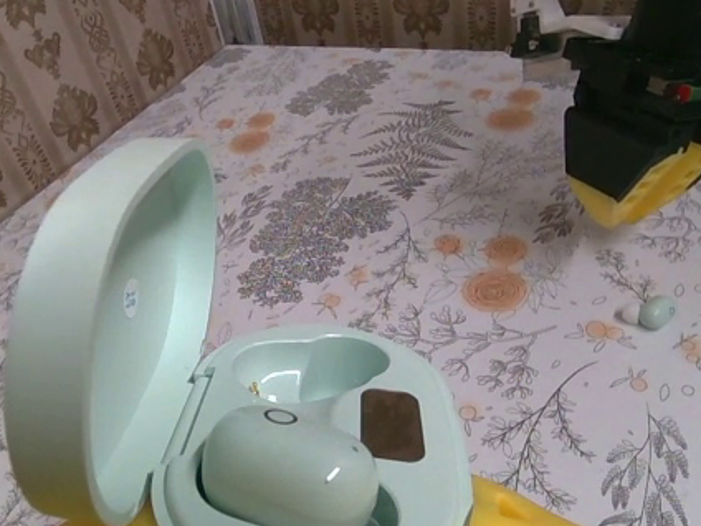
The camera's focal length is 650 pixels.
Need to know the nearer one: the socket at pixel <301, 369> or the mint charging case at pixel <425, 505>. -> the mint charging case
Less than 20 cm between the lens and the lid at pixel <111, 353>? -> yes
distance camera the spot at pixel <404, 128> -> 59.2 cm
Camera-wise, the spot at pixel <642, 100> or the spot at pixel <141, 229>, which is closer? -> the spot at pixel <141, 229>
Measure how far the lid at pixel <111, 353> and the socket at pixel <301, 369> are from each other. -> 3.6 cm
